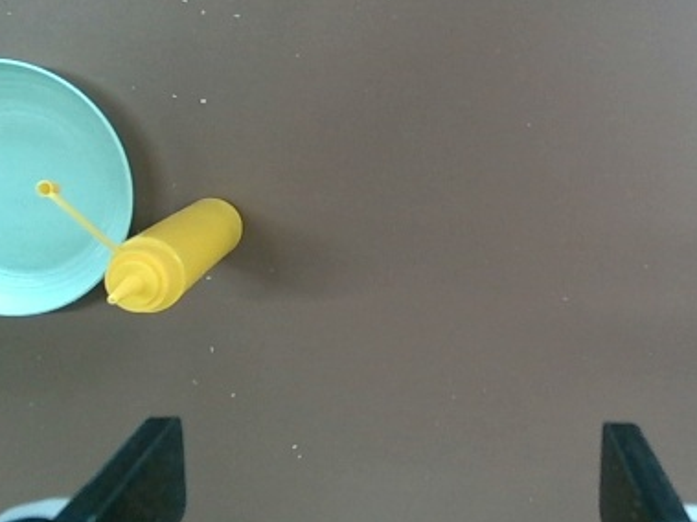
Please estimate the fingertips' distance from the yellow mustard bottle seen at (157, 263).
I'd put it at 302 mm.
